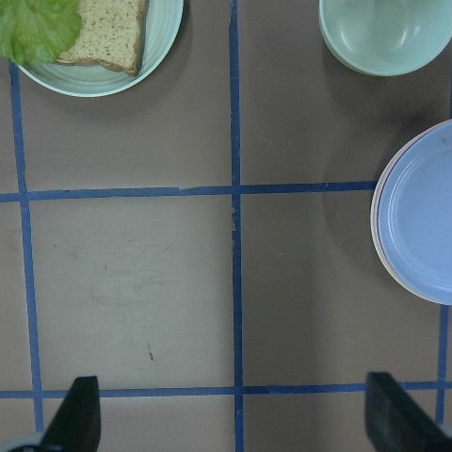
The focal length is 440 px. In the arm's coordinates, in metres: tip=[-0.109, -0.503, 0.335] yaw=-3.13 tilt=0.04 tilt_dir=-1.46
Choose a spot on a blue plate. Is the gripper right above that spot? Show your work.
Blue plate: pixel (436, 198)
Spot straight below the gripper: (210, 255)
Error right in the image ~ 0.252 m
Error up in the image ~ 0.060 m
Image right, in the arm's axes = (cos(yaw), sin(yaw)) = (cos(-3.13), sin(-3.13)) = (-1.000, -0.012)
Image up, in the arm's axes = (-sin(yaw), cos(yaw)) = (0.012, -1.000)
Move = error right * image right + error up * image up = 0.252 * (-1.000, -0.012) + 0.060 * (0.012, -1.000) = (-0.251, -0.063) m
New position = tip + move = (-0.109, -0.503) + (-0.251, -0.063) = (-0.360, -0.566) m
Distance to move = sqrt((-0.251)**2 + (-0.063)**2) = 0.259 m
Lined up (within 0.02 m)? 0.259 >= 0.02, so no
